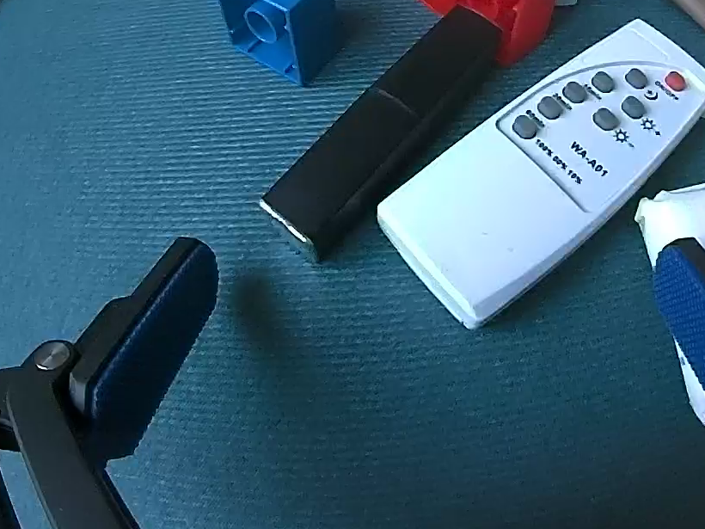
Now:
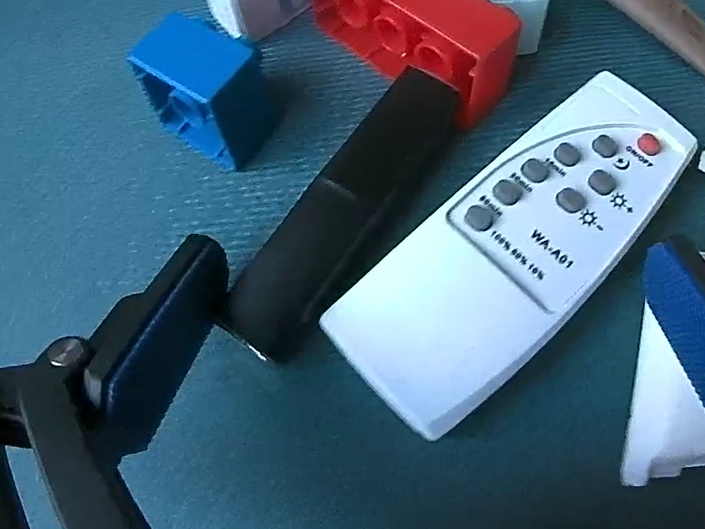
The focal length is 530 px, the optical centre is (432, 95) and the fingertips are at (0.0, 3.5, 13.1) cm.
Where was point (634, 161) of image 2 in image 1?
[662, 93]
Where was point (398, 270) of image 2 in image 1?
[451, 166]
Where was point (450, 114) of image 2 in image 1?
[492, 50]
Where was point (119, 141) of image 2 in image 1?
[184, 63]
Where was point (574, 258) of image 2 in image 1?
[609, 168]
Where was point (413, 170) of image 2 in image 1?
[458, 92]
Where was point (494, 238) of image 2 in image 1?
[538, 146]
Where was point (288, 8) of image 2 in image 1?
out of view
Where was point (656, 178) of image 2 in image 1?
[681, 110]
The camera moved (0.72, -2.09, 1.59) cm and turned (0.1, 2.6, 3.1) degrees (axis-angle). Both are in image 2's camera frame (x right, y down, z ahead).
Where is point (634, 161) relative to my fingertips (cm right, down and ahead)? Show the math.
Match in image 1: (662, 93)
Lens distortion: significant, but it mostly cancels in the depth
Without the rotation = (662, 93) rotated by (-0.1, -2.6, -3.1) degrees = (634, 82)
Disparity in y = 82 - 161 = -79 px
Pixels from centre = 82 - 95 = -13 px
Depth = (focal length * move down - pixels from centre * move ahead) / disparity = (530 * (-2.09) - (-13) * 1.59) / (-79) = (-1107.7 - (-20.67)) / (-79) = -1087.03 / (-79) = 13.8 cm
Right of the camera ~ 5.6 cm
Down from the camera ~ 1.8 cm
From the fingertips = (right, down, depth) - fingertips = (5.6, 1.8, 13.8) - (0.0, 3.5, 13.1) = (5.6, -1.7, 0.7) cm
Is that point where the fingertips would close? no
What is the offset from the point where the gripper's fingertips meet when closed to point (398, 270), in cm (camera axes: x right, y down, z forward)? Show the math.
Match in image 1: (451, 166)
Lens distortion: small
Without the rotation = (451, 166) rotated by (-0.1, -2.6, -3.1) degrees = (431, 166)
Disparity in y = 166 - 270 = -104 px
Pixels from centre = 166 - 95 = 71 px
Depth = (focal length * move down - pixels from centre * move ahead) / disparity = (530 * (-2.09) - 71 * 1.59) / (-104) = (-1107.7 - 112.89) / (-104) = -1220.59 / (-104) = 11.7 cm
Right of the camera = (x - centre x) * depth / focal length = (398 - 432) * 11.7 / 530 = -0.8 cm
Down from the camera = (y - centre y) * depth / focal length = (270 - 95) * 11.7 / 530 = 3.9 cm
From the fingertips = (right, down, depth) - fingertips = (-0.8, 3.9, 11.7) - (0.0, 3.5, 13.1) = (-0.8, 0.4, -1.4) cm
Is that point where the fingertips would close? yes
